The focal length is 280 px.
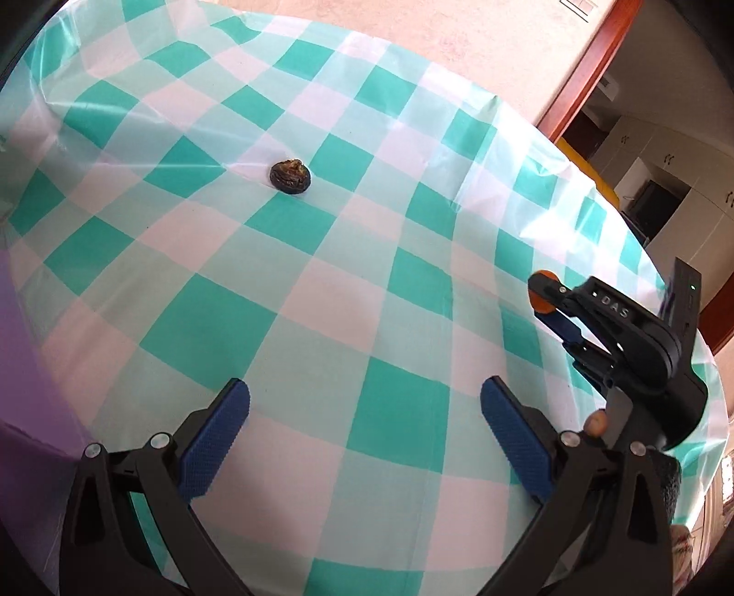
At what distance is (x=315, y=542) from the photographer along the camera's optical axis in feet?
0.289

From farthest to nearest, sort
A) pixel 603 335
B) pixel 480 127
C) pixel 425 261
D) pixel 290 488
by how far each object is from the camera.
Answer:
pixel 480 127 → pixel 425 261 → pixel 603 335 → pixel 290 488

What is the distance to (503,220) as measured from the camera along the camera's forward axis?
0.313m

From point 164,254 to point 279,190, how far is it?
4.77 inches

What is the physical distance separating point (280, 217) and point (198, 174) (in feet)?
0.302

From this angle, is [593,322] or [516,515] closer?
[516,515]

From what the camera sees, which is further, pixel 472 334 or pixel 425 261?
pixel 425 261

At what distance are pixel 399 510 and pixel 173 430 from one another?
4.41 inches

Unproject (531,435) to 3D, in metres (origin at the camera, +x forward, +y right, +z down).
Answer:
(0.070, 0.051, 0.041)

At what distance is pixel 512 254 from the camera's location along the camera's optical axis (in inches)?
12.13

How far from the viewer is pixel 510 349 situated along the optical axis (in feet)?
0.731

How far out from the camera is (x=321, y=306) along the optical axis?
0.171 metres

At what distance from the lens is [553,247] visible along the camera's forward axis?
31.5 centimetres

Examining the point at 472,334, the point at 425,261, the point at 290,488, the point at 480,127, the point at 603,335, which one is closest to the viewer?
the point at 290,488

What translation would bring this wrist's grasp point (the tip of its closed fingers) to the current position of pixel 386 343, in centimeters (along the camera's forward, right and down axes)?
(4.3, 1.3, -0.9)

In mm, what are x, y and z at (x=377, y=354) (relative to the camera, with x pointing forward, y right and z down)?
(166, 7, 31)

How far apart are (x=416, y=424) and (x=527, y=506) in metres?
0.109

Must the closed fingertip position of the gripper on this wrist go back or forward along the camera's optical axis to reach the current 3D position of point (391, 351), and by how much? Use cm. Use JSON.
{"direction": "forward", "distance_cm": 4.1}

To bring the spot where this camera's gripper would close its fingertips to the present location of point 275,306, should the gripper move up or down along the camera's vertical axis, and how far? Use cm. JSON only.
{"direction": "up", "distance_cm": 3.2}

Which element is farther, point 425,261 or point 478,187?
point 478,187

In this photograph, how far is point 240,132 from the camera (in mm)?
207

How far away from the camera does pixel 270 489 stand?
9.7 centimetres

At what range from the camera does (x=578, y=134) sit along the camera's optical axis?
272.7cm

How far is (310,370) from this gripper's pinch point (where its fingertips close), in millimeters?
31

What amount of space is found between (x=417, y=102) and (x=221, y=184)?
0.786ft

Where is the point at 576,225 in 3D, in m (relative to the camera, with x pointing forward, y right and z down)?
(0.307, 0.296, -0.108)

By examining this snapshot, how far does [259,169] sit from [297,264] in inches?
4.79
